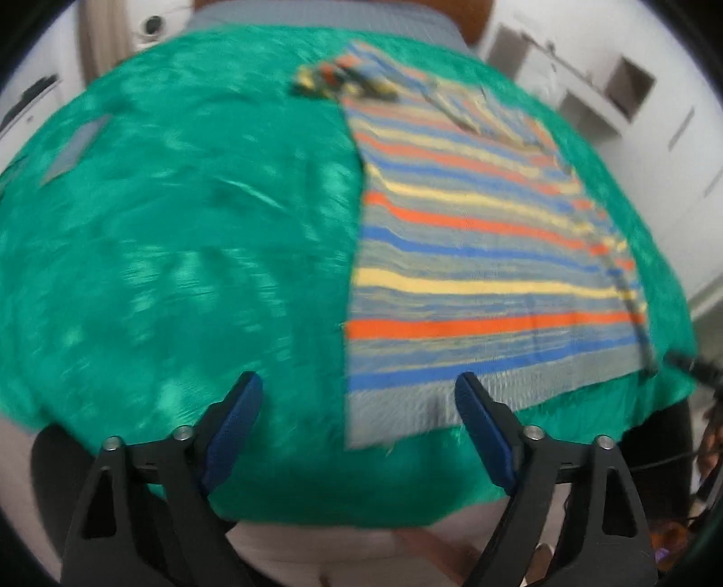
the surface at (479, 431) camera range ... 8 cm
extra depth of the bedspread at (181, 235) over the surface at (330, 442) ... 3 cm
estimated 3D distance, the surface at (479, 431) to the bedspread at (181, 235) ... 19 cm
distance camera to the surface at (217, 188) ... 17 cm
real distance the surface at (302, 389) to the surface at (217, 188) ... 15 cm
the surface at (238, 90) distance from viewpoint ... 25 cm
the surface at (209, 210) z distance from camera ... 16 cm
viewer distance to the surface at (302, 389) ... 13 cm
